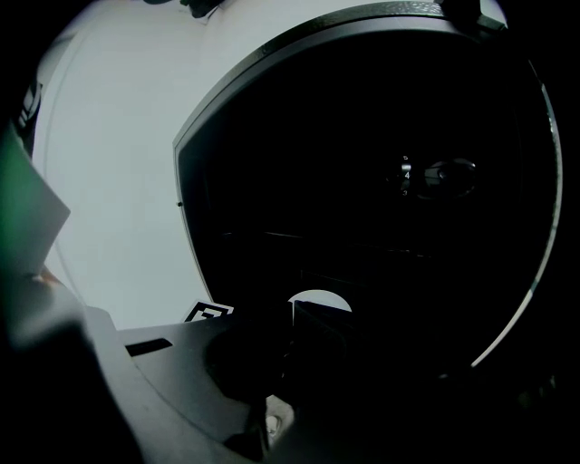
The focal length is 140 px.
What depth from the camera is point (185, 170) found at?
168 millimetres

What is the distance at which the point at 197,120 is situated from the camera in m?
0.107

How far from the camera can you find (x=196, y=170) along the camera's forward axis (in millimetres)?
181
